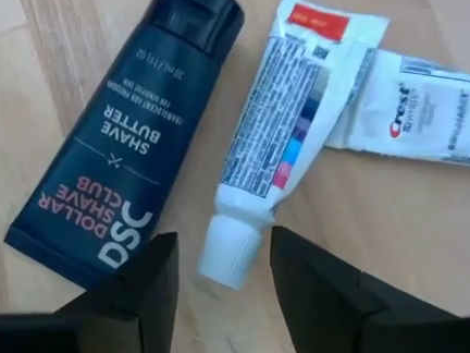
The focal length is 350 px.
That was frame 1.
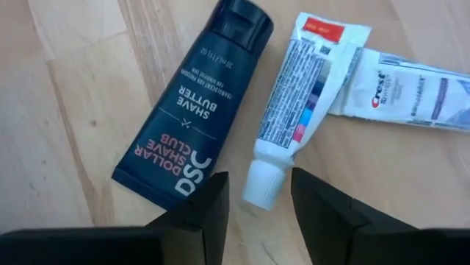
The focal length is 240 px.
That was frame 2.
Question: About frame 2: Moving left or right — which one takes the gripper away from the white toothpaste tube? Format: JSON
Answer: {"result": "left"}

